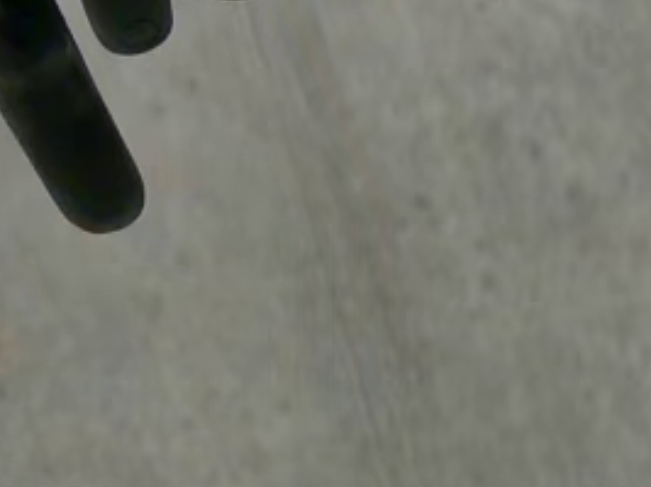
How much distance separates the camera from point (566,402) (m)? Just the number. 0.728
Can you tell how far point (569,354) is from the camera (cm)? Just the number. 73.5
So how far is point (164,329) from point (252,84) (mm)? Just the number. 191
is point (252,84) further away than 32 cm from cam yep
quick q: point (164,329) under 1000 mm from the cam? yep
